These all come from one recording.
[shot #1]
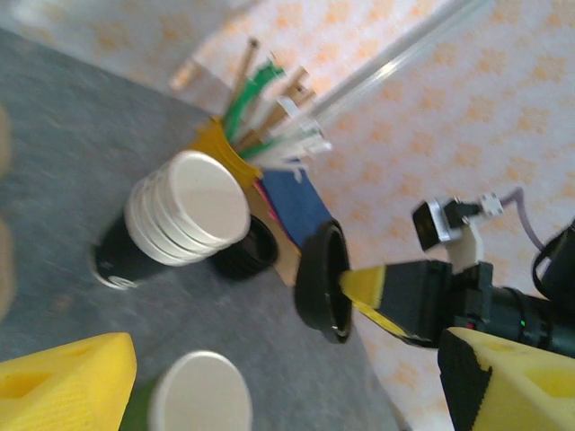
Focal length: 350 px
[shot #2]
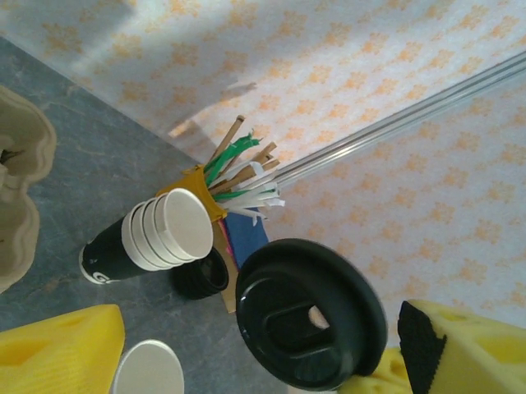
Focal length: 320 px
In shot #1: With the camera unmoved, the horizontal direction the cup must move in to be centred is right.
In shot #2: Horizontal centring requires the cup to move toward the right.
